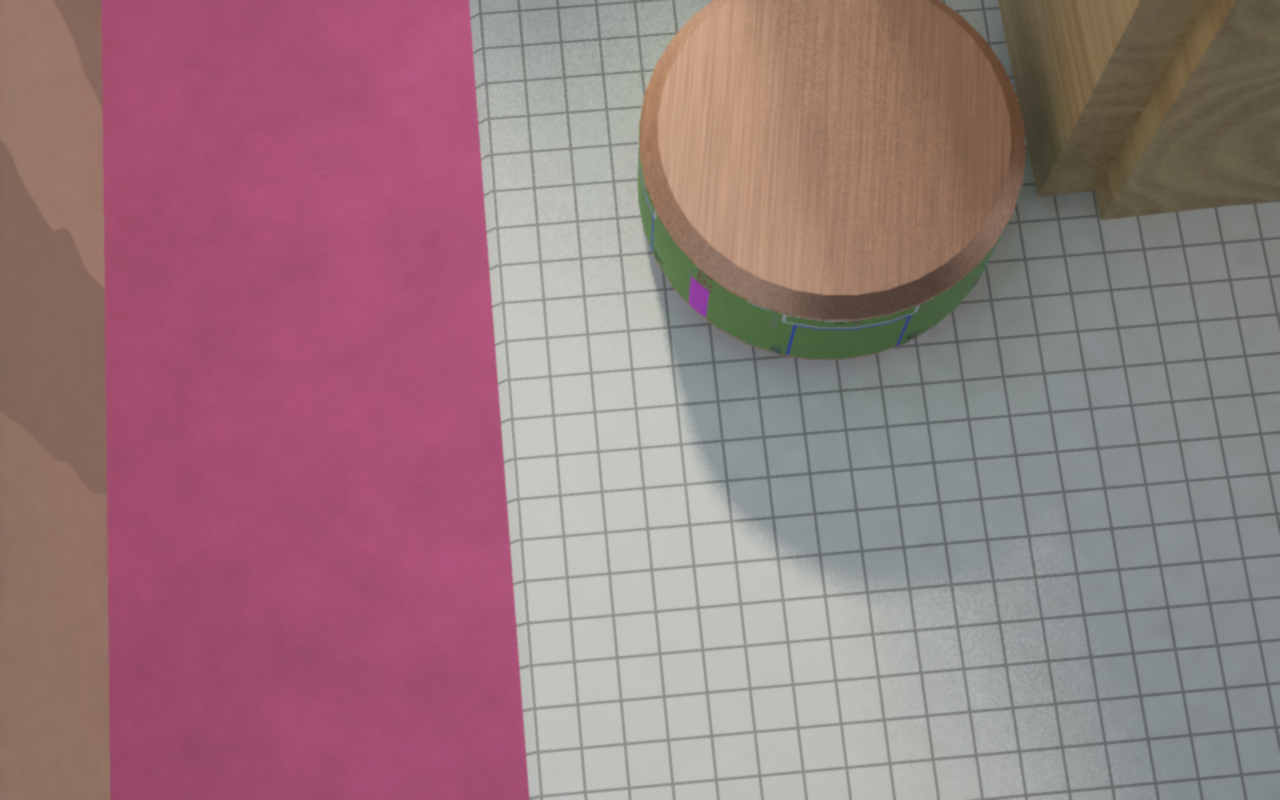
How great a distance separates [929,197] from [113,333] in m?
1.06

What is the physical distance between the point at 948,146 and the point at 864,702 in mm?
122

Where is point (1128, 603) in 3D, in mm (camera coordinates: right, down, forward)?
(107, 45, 422)

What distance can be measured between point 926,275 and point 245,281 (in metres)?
1.04

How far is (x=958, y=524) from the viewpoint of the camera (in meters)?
0.43

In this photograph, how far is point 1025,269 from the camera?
1.462 feet

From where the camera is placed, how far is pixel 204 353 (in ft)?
4.50

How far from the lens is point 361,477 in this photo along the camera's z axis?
1.34 metres

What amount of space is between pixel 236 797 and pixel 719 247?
961mm

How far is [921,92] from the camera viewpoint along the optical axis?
0.42 metres

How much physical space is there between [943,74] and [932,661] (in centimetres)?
12.9

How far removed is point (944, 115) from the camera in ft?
1.37

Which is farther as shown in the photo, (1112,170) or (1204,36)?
(1112,170)

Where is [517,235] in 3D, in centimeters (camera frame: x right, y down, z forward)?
(-2.9, -3.8, 44.7)

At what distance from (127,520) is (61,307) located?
16.4 centimetres

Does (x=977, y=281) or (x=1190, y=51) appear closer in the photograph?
(x=1190, y=51)

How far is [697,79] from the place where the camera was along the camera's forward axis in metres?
0.42

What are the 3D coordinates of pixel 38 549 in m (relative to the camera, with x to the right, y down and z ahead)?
(-0.363, 0.090, 1.156)

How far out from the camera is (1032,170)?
0.45 meters

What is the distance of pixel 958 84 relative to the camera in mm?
421

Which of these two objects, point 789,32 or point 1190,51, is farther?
point 789,32
